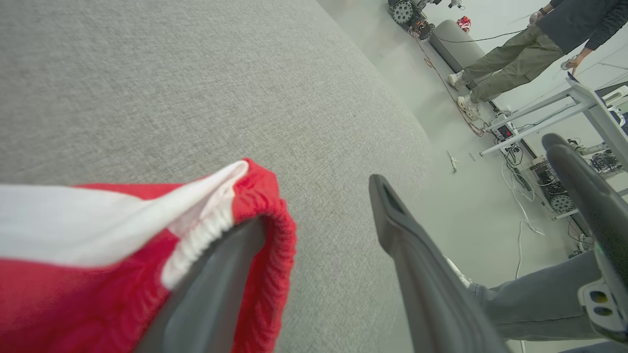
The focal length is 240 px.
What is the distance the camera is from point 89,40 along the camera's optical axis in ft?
0.34

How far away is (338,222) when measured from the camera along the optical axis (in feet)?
0.52

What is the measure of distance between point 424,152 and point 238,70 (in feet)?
0.87

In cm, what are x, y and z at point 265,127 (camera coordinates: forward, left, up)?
(14.9, 3.0, 2.6)

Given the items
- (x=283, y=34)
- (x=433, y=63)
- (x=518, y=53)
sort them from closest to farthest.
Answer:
(x=283, y=34)
(x=518, y=53)
(x=433, y=63)

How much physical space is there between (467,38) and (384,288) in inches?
115.66

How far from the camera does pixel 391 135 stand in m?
0.27

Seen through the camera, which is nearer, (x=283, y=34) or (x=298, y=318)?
(x=298, y=318)

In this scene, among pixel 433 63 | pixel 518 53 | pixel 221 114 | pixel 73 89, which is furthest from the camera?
pixel 433 63

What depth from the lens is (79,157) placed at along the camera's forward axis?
8.3 centimetres

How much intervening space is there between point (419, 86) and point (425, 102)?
0.560 feet

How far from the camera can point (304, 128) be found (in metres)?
0.17

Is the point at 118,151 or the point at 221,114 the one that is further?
the point at 221,114

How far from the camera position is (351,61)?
11.66 inches

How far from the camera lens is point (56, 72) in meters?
0.09

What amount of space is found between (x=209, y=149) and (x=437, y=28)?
9.813 feet

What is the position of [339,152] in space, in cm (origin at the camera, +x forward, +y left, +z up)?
(18.9, -2.0, 1.3)

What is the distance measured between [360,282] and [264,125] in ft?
0.39

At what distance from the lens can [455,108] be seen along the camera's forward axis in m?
1.98

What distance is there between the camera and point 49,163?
0.253 ft

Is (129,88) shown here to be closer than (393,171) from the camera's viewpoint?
Yes

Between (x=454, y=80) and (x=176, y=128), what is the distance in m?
2.65

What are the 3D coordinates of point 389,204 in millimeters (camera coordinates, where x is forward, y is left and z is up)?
(82, -26, -12)
